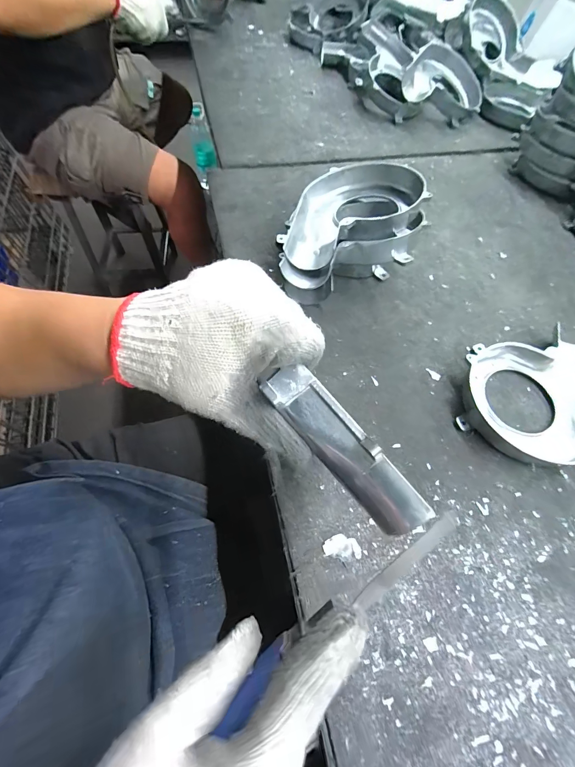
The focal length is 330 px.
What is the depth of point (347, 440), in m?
0.186
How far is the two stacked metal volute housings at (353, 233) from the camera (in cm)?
43.3
